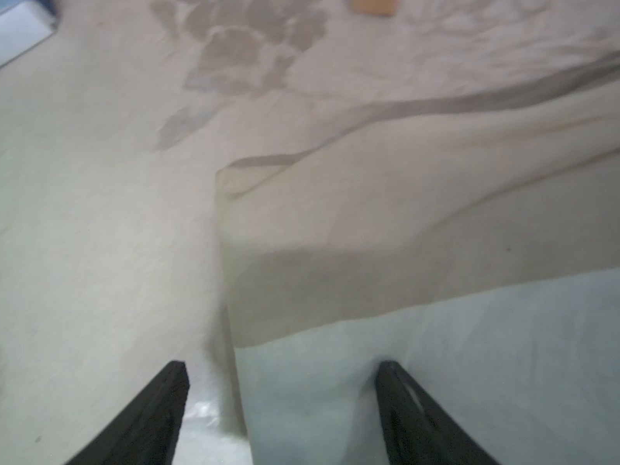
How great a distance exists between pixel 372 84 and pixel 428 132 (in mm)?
30

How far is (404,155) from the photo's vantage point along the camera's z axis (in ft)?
0.358

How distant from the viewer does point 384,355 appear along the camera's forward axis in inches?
4.10

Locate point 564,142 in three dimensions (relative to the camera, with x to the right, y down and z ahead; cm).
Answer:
(9.4, -3.2, 10.9)

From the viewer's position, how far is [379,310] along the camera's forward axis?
0.105 meters

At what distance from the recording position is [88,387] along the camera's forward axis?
0.110 metres

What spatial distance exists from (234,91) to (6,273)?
143 millimetres

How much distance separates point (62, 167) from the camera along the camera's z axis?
4.63 inches

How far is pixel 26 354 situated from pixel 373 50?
0.682 ft

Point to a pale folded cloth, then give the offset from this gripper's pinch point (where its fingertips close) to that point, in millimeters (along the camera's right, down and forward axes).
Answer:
[477,361], offset (72, -5, 10)

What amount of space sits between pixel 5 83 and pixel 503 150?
24.3 centimetres

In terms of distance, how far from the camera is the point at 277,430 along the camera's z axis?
0.339 feet

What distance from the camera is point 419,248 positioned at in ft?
0.352

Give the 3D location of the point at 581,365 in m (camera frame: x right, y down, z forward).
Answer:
(0.095, 0.044, 0.104)

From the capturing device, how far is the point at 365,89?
114 millimetres
